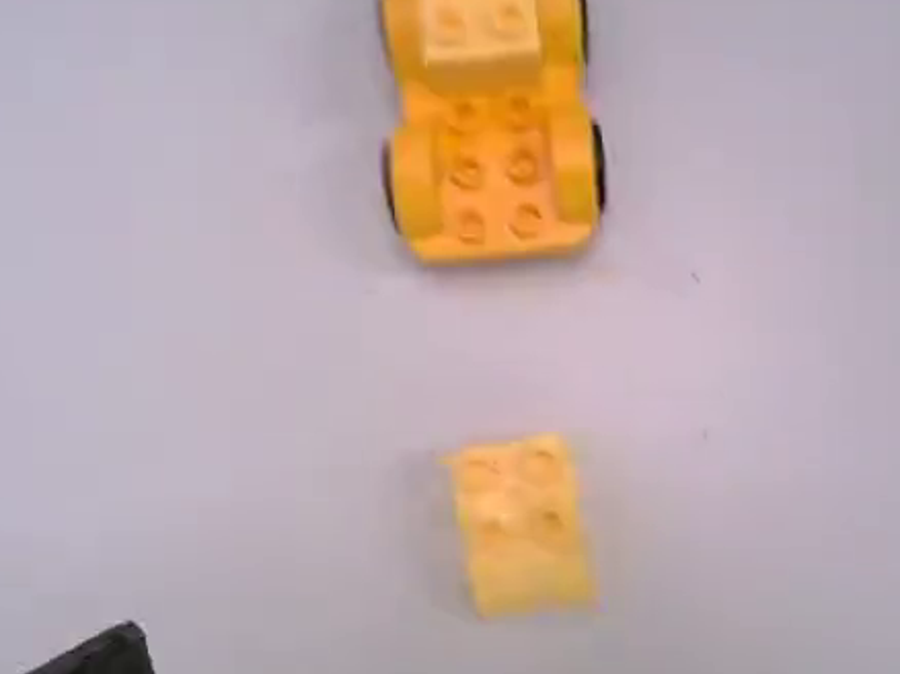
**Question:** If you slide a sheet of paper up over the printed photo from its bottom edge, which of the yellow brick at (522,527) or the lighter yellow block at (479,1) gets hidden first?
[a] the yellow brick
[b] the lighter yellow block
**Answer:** [a] the yellow brick

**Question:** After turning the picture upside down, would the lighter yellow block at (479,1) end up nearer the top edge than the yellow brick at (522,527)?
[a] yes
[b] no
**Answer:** [b] no

